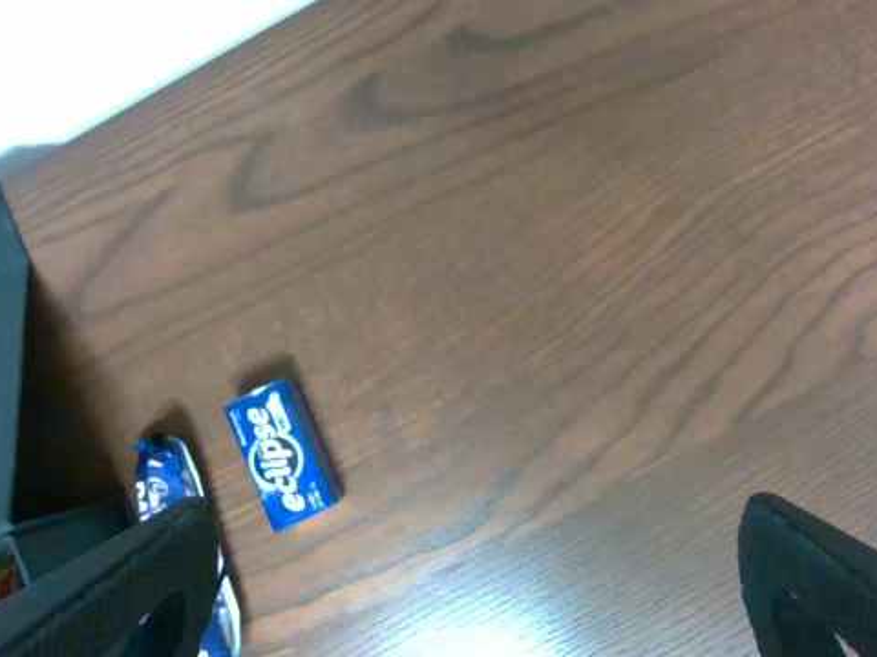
Hey, can you tell whether the gripper is left or right of the blue packet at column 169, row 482 in this picture? Right
Moving left or right — which one takes the gripper away from the small blue Eclipse pack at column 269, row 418? Right
